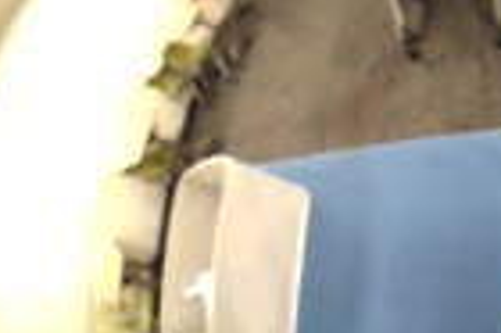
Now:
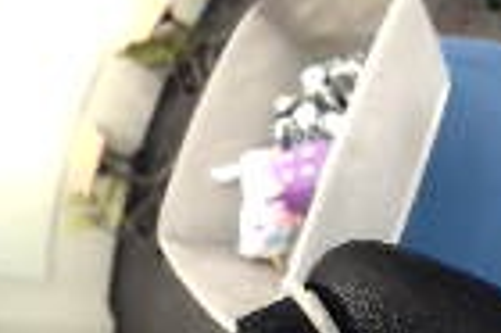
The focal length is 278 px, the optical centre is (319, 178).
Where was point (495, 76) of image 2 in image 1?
[329, 176]
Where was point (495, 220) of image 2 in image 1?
[338, 283]
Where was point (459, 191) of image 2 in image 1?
[316, 267]
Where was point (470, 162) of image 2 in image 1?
[320, 245]
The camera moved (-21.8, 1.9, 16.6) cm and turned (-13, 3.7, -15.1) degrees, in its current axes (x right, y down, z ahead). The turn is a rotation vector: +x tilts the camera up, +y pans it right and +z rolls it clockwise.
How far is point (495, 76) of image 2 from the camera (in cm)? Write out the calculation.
In image 1: (329, 176)
Lens distortion: too large to triangulate
Depth by eye: about 30.0 cm
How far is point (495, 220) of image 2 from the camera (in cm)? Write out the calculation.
In image 1: (338, 283)
Lens distortion: too large to triangulate
Depth by eye: about 26.8 cm
